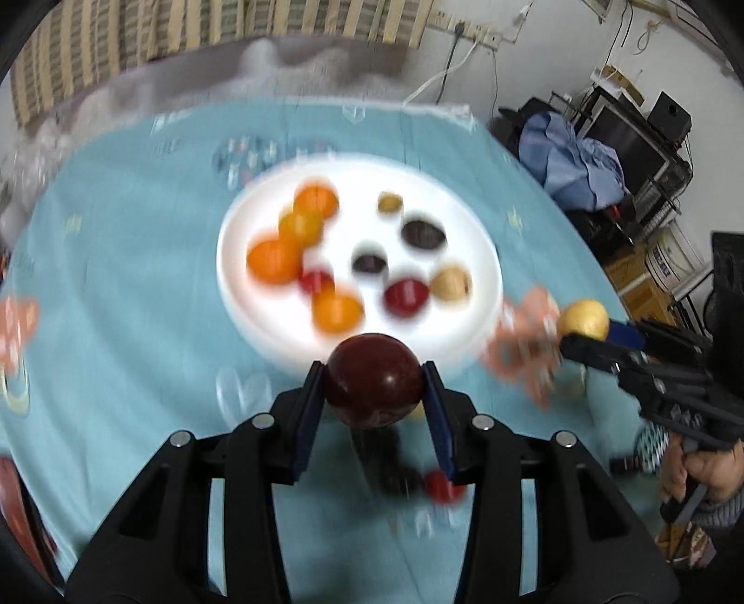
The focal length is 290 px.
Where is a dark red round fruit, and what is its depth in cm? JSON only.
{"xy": [407, 296], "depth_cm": 20.8}
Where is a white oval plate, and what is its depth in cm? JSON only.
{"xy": [272, 317], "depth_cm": 20.9}
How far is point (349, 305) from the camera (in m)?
0.196
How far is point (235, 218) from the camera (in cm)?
22.8
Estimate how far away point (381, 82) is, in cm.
83.1
